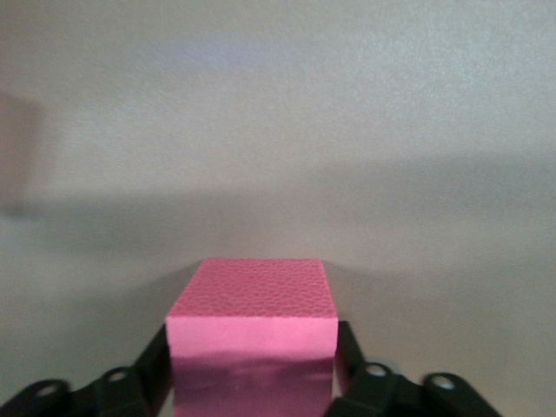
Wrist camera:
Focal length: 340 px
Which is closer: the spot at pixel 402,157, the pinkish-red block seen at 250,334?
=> the pinkish-red block seen at 250,334
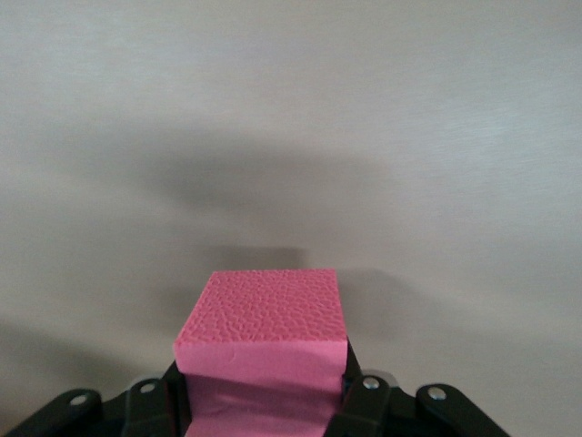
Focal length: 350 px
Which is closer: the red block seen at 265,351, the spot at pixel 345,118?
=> the red block seen at 265,351
